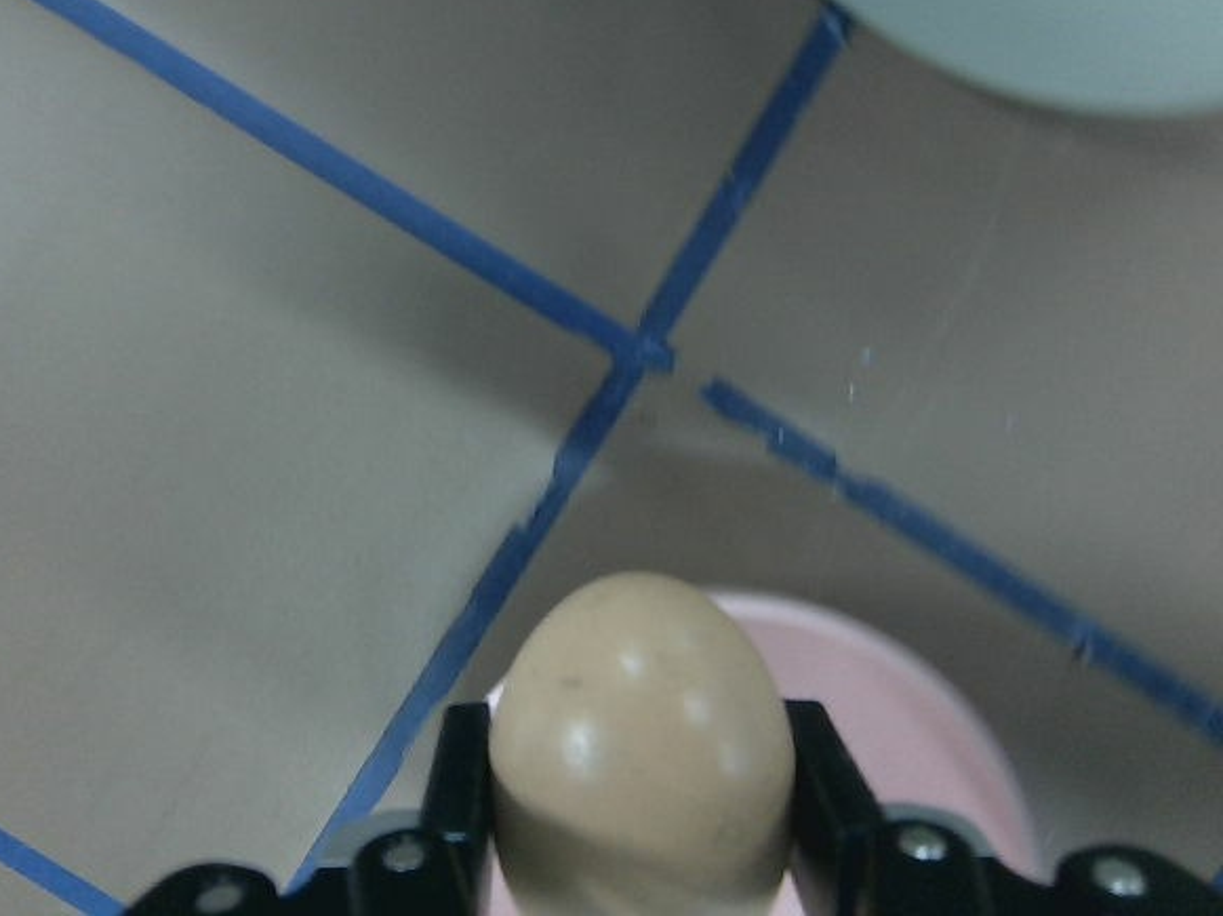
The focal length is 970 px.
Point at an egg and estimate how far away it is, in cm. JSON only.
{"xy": [640, 742], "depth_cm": 12.1}
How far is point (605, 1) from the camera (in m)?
0.289
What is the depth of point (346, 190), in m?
0.295
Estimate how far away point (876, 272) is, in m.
0.290
